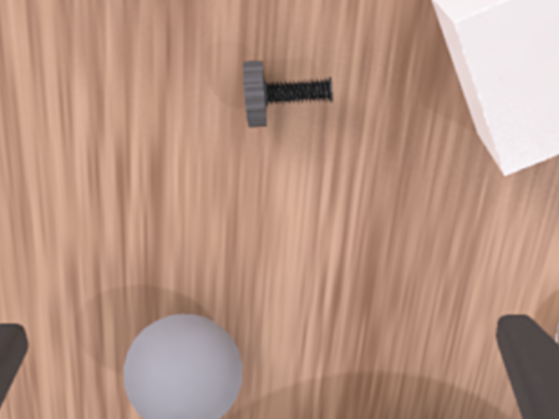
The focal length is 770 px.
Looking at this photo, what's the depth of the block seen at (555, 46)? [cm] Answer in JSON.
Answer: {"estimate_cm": 20.0}
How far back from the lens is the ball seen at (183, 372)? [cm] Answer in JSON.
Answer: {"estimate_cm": 24.4}
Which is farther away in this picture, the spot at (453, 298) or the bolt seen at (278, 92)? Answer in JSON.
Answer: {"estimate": "spot at (453, 298)"}
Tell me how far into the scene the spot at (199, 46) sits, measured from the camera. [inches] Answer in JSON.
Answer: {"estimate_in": 9.2}
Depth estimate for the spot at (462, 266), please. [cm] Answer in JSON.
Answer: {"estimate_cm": 26.9}
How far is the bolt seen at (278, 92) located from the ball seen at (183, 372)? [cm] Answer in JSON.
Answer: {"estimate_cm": 9.2}
